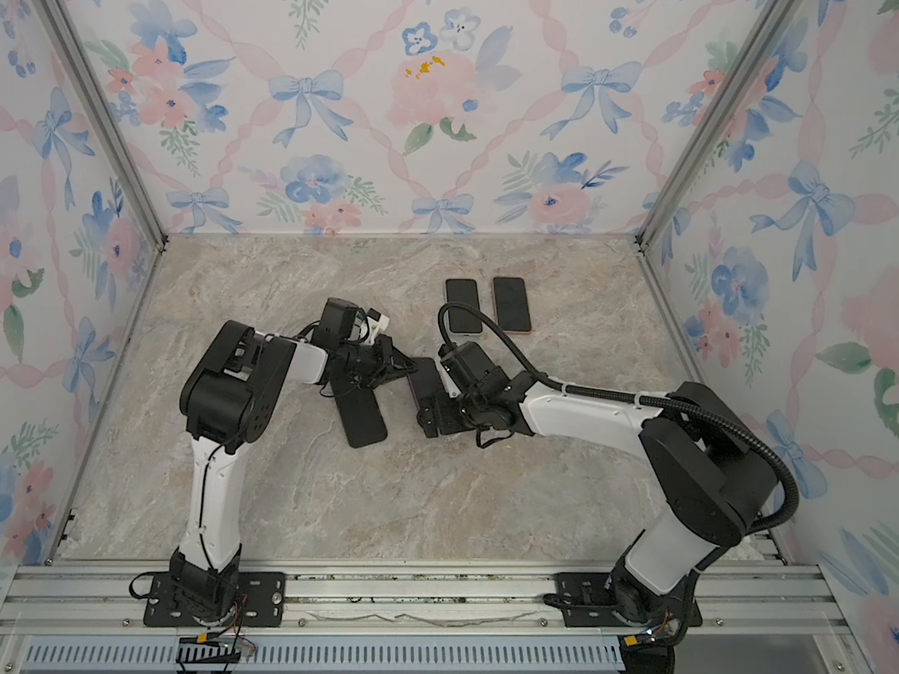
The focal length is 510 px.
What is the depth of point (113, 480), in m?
0.87
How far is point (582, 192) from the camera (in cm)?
117.8
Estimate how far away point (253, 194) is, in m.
1.17
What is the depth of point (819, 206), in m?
0.79
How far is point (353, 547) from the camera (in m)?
0.81
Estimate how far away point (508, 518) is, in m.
0.84
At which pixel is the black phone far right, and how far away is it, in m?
(512, 314), 1.086 m
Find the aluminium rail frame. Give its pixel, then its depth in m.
(801, 600), 0.775 m
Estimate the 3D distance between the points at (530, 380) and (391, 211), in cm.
64.2
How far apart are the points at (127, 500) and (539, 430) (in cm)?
67.5
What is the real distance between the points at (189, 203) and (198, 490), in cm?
76.6
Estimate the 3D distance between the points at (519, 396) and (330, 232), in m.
0.73
